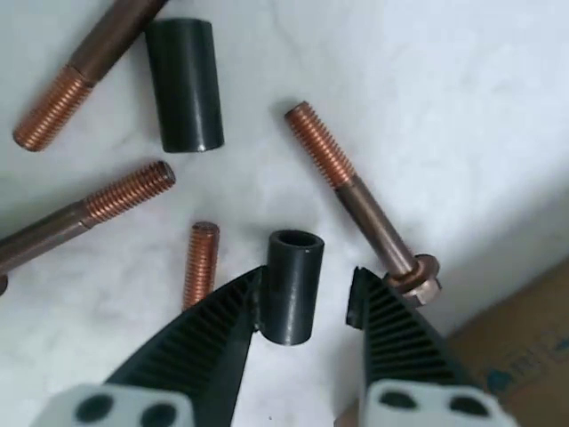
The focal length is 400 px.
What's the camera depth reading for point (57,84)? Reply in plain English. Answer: Relative to the camera, point (57,84) sits at a depth of 10.8 centimetres.
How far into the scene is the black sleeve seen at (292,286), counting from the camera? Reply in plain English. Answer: In camera coordinates, the black sleeve seen at (292,286) has a depth of 12.2 centimetres.
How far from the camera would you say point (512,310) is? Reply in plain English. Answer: The scene depth at point (512,310) is 13.9 centimetres.
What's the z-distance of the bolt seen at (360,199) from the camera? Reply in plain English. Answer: The estimated depth of the bolt seen at (360,199) from the camera is 12.2 centimetres.
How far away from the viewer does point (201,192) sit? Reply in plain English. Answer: Relative to the camera, point (201,192) sits at a depth of 12.8 centimetres.
